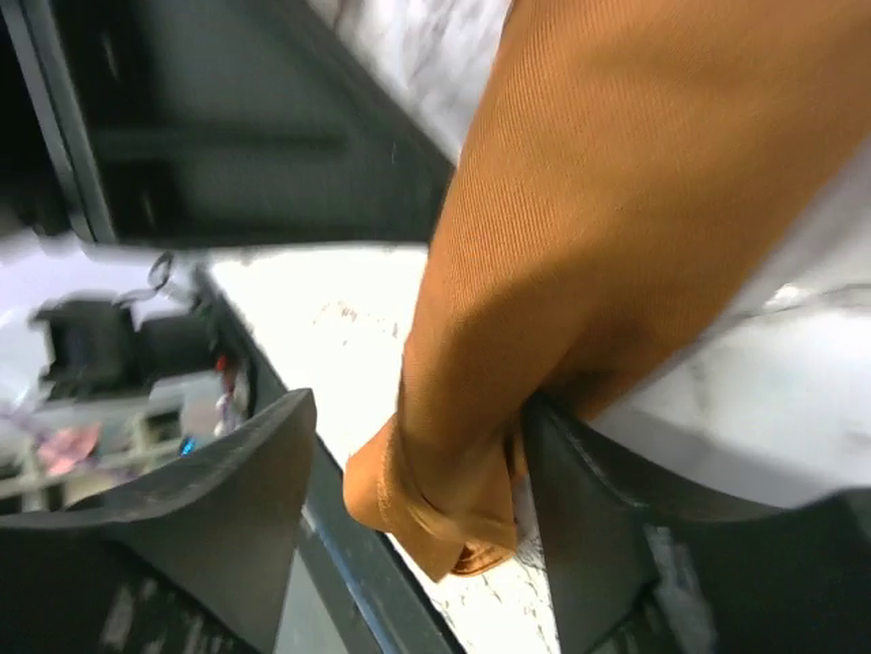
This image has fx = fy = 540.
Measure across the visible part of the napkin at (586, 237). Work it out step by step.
Real size ~ 6.0 cm
Edge pixels: (469, 138), (699, 332)
Size in the image = sqrt((699 - 469)**2 + (332 - 138)**2) = 301 px
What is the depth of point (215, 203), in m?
0.119
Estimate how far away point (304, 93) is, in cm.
10.7
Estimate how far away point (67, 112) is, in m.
0.100
